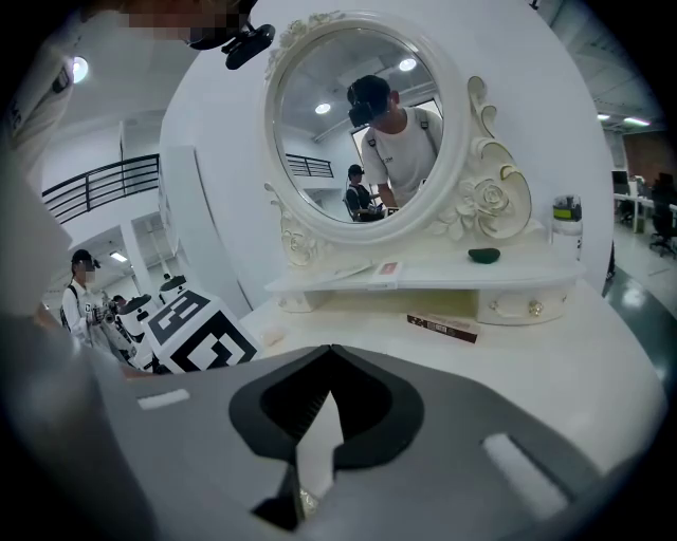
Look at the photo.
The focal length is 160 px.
Length of the straight line joining the long brown box located at (443, 328) and the pink-and-white box located at (388, 272)? Give it in centimeters. No need to be exact. Don't use digits.
thirteen centimetres
Estimate the distance that separates the spot at (222, 160) and the spot at (290, 264). Give it in centimeters. No need to be exact. Don't use digits.
seventy-two centimetres
How far from the camera would you say the pink-and-white box located at (388, 272) is? Give it in centimeters. No need to be exact. Don't use digits.
twenty-eight centimetres
Please report the distance between the lens and the long brown box located at (443, 328). Give it in centimeters. No need to be exact. Don't use digits.
twenty-two centimetres
I'd like to know which is nearer the camera: the spot at (300, 243) or the spot at (242, 268).
the spot at (300, 243)
Please tell me the depth of the spot at (404, 209) as seen from the camera. Give it in centimeters. No need to be exact. Don't use digits.
thirty centimetres
Give me the range from the camera to the spot at (310, 218). Give it in centimeters. No need to be exact. Don't use digits.
forty-three centimetres
I want the one farther from the camera, the spot at (222, 160) or the spot at (361, 295).
the spot at (222, 160)
